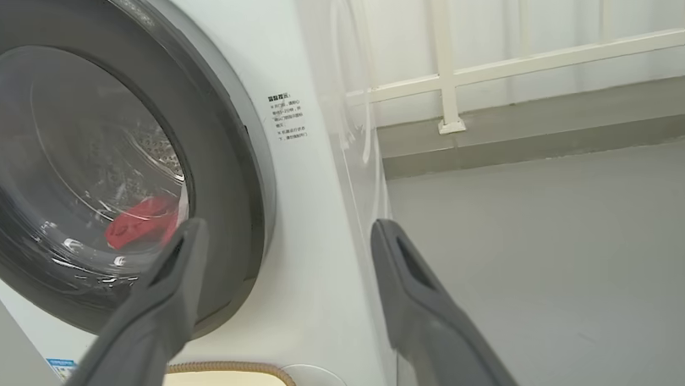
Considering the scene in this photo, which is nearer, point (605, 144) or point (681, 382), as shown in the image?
point (681, 382)

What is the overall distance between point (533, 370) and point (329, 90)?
528 millimetres

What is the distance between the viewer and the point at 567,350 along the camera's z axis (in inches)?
26.81

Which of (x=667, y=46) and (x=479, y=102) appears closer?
(x=667, y=46)

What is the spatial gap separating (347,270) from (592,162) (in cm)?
94.1

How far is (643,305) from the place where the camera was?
732 millimetres

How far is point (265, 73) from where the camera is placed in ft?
1.233

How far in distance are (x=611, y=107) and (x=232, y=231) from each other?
4.036ft

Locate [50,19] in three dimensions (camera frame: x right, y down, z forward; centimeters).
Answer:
(-26.4, -15.9, 33.7)

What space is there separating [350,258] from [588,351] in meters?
0.445

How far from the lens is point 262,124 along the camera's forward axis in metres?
0.400

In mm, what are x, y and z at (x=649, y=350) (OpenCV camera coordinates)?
(441, 229, 655)

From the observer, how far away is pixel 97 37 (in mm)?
336

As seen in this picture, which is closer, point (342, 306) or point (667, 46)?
point (342, 306)

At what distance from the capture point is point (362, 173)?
1.933ft

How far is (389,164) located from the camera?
1.296 metres

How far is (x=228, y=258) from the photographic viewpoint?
0.427 m

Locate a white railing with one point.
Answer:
(539, 57)
